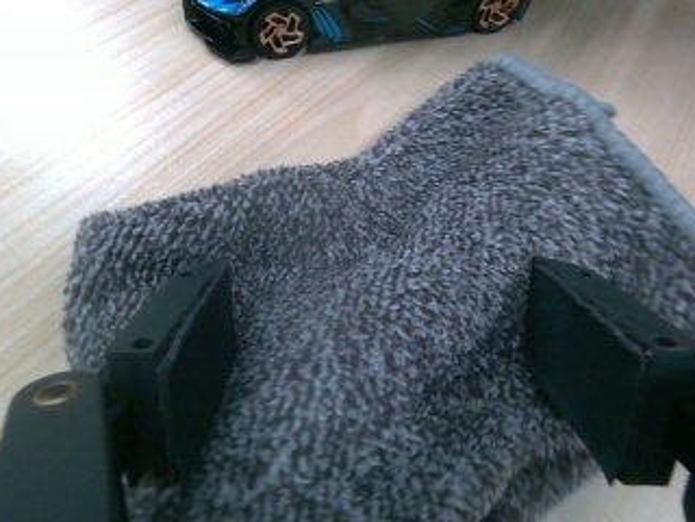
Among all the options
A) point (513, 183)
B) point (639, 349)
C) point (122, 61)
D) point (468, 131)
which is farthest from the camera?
point (122, 61)

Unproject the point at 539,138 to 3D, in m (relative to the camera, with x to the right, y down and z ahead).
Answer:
(0.051, -0.033, 0.127)

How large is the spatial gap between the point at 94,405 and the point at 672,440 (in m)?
0.08

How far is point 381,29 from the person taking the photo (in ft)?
0.60

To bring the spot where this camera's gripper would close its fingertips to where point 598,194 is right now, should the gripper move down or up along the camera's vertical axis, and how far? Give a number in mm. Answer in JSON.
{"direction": "up", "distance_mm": 23}

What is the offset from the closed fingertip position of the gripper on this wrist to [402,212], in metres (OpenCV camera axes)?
(0.009, -0.021, 0.017)

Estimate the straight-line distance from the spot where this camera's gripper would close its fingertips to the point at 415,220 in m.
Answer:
0.03

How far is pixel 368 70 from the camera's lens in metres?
0.18

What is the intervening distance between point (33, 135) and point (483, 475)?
0.538 feet

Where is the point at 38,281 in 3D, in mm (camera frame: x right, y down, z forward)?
(-83, 6, 123)

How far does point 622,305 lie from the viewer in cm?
7.9

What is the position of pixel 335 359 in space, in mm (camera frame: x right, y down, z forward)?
(-2, 19, 93)

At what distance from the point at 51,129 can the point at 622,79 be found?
0.21m

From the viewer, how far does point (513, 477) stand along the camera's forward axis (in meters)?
0.09

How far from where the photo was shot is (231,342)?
0.314ft

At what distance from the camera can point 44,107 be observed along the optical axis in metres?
0.16

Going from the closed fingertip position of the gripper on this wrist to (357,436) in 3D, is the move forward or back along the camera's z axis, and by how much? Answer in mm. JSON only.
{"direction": "back", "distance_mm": 29}

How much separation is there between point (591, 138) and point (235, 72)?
0.405ft

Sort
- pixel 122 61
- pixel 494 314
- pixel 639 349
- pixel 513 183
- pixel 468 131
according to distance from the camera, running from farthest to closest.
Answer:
pixel 122 61 > pixel 468 131 > pixel 513 183 > pixel 494 314 > pixel 639 349

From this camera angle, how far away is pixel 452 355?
0.308 feet

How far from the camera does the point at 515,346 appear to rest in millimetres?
100

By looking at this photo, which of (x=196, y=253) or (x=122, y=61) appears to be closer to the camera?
(x=196, y=253)

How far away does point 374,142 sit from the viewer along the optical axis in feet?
0.52

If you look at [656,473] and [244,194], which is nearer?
[656,473]

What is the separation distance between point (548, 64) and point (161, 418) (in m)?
0.20

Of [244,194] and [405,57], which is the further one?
[405,57]

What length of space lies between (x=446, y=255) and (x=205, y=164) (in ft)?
0.28
